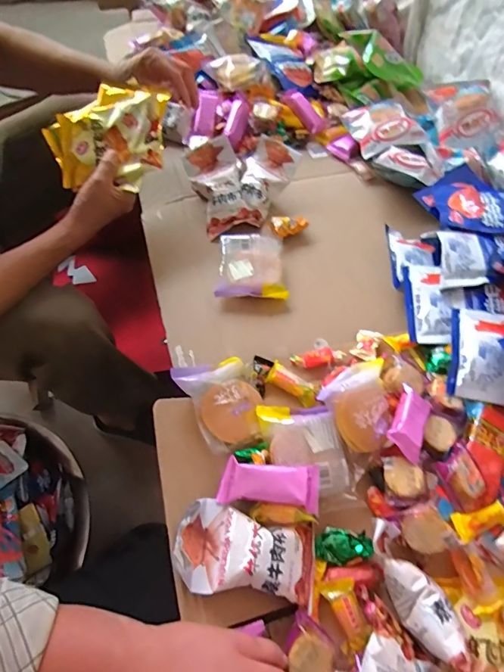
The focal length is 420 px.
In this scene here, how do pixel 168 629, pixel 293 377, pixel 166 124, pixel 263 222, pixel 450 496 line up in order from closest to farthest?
pixel 168 629, pixel 450 496, pixel 293 377, pixel 263 222, pixel 166 124

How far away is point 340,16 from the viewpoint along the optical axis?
2.970 ft

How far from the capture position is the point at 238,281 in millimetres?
574

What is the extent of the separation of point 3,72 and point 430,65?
30.95 inches

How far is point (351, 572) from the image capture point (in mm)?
404

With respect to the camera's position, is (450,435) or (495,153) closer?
(450,435)

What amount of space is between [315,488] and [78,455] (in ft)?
2.374

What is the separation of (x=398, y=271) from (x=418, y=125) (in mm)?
304

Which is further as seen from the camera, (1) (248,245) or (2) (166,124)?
(2) (166,124)

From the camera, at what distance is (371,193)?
27.44 inches

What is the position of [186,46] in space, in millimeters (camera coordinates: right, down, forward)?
(-125, -554, 810)

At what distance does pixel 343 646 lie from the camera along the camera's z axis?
1.234 ft

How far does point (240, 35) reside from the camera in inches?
34.42

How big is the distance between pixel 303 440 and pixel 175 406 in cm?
14.1

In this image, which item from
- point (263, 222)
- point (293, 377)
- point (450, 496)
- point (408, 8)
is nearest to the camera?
point (450, 496)

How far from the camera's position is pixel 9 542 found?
69.5cm

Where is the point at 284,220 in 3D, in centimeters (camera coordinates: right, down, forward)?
(4.8, -17.1, 62.7)

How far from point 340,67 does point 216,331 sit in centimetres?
61.2

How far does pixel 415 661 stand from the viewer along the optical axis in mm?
342

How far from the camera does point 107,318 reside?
1022 millimetres

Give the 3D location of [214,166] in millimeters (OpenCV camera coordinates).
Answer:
(-58, -262, 655)

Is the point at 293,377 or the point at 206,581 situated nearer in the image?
the point at 206,581

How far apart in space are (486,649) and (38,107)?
99.6cm
